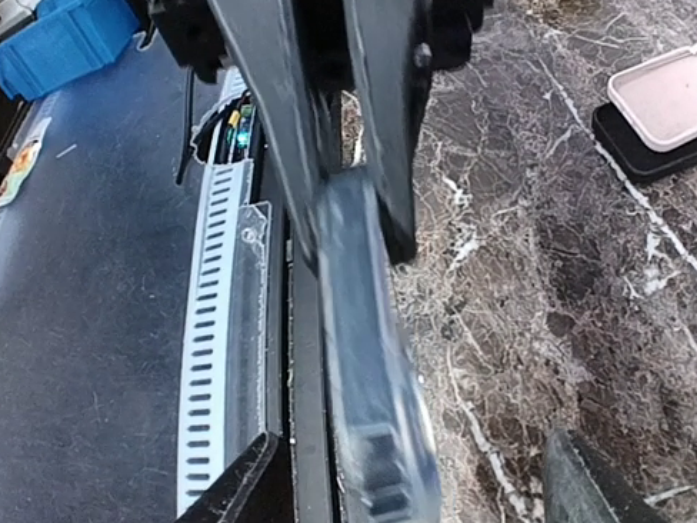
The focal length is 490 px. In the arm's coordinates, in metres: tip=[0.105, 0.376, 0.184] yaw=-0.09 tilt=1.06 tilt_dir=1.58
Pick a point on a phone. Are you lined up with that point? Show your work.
Phone: at (692, 90)
Going straight down, the gripper lands at: (418, 458)
Error right in the image ≈ 0.191 m
Error up in the image ≈ 0.256 m
Image right, in the arm's axes = (cos(yaw), sin(yaw)) = (cos(-0.09), sin(-0.09)) = (0.996, -0.090)
Image up, in the arm's axes = (-sin(yaw), cos(yaw)) = (0.090, 0.996)
Move = error right · image right + error up · image up = 0.191 · (0.996, -0.090) + 0.256 · (0.090, 0.996) = (0.213, 0.238) m
New position = tip + move = (0.105, 0.376) + (0.213, 0.238) = (0.318, 0.614) m
Length of the move = √(0.213² + 0.238²) = 0.319 m
Lined up (within 0.02 m)? 0.319 ≥ 0.02, so no
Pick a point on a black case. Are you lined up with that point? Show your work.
Black case: at (644, 165)
Going straight down, the gripper lands at: (418, 458)
Error right in the image ≈ 0.132 m
Error up in the image ≈ 0.196 m
Image right, in the arm's axes = (cos(yaw), sin(yaw)) = (cos(-0.09), sin(-0.09)) = (0.996, -0.090)
Image up, in the arm's axes = (-sin(yaw), cos(yaw)) = (0.090, 0.996)
Move = error right · image right + error up · image up = 0.132 · (0.996, -0.090) + 0.196 · (0.090, 0.996) = (0.149, 0.183) m
New position = tip + move = (0.105, 0.376) + (0.149, 0.183) = (0.254, 0.559) m
Length of the move = √(0.149² + 0.183²) = 0.236 m
Lined up (within 0.02 m)? 0.236 ≥ 0.02, so no
